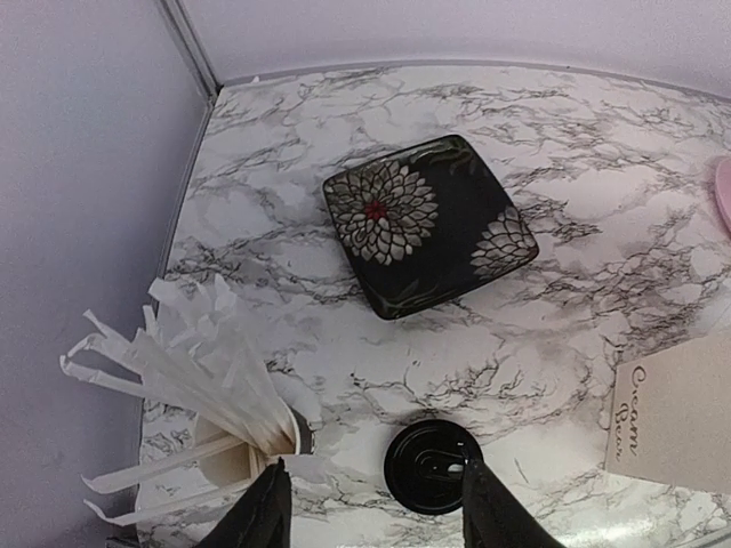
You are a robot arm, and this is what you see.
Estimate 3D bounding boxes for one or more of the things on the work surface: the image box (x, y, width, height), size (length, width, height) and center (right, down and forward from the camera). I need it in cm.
1. black floral square plate: [323, 136, 216, 184], [19.3, 19.1, 2.4], [6.9, -6.1, 42.6] cm

